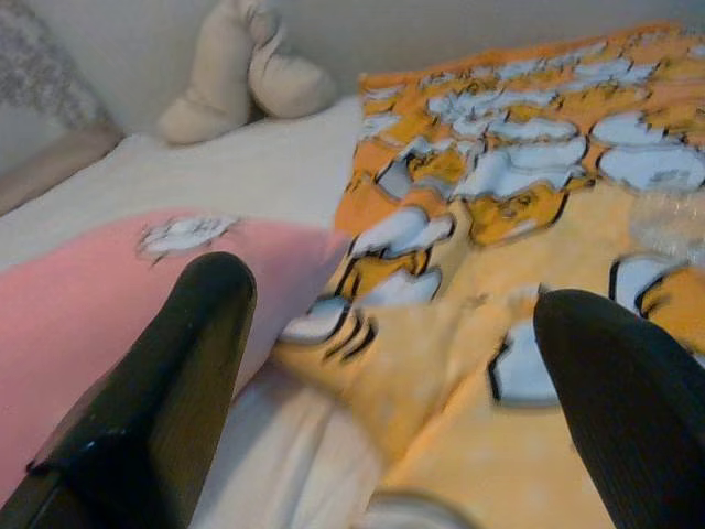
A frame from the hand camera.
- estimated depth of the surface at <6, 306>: 0.29 metres
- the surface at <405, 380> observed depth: 0.27 metres
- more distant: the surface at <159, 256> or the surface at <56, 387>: the surface at <159, 256>
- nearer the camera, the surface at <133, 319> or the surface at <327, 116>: the surface at <133, 319>
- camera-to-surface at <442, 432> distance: 0.24 metres
